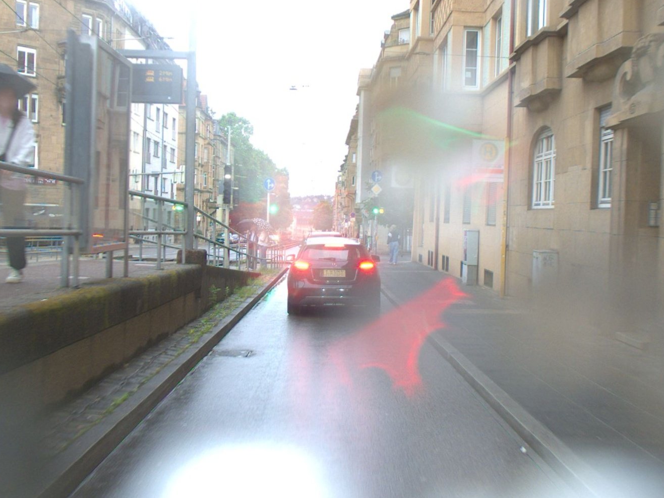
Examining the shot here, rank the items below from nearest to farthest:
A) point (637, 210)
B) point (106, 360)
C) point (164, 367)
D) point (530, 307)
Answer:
point (106, 360) < point (164, 367) < point (637, 210) < point (530, 307)

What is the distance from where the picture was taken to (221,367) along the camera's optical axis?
9.40m

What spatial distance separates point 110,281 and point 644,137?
7.40 metres

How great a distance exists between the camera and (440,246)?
3114 cm

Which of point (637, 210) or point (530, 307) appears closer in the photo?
point (637, 210)

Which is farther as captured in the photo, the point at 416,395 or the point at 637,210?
the point at 637,210

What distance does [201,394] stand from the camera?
776 cm

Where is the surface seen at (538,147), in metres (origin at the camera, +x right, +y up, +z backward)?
(4.46, 2.08, -17.46)

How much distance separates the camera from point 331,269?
1481 centimetres

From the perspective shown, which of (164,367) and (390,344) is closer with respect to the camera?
(164,367)

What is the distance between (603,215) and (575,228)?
4.96ft

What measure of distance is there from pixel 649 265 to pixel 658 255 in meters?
0.40

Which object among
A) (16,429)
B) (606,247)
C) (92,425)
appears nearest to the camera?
(16,429)

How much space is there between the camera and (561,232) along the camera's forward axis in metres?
15.2

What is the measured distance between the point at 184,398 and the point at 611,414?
3.75 meters

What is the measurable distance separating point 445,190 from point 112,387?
78.3 feet

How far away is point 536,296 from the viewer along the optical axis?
1552cm

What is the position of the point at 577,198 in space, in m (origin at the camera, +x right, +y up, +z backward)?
(4.29, 0.83, -14.13)

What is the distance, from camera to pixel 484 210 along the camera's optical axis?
22.5 metres

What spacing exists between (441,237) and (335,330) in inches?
719

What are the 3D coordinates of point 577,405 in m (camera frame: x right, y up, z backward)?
(2.11, -1.28, -6.97)

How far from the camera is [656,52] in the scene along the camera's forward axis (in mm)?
10198

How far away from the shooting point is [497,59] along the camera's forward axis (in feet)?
72.1
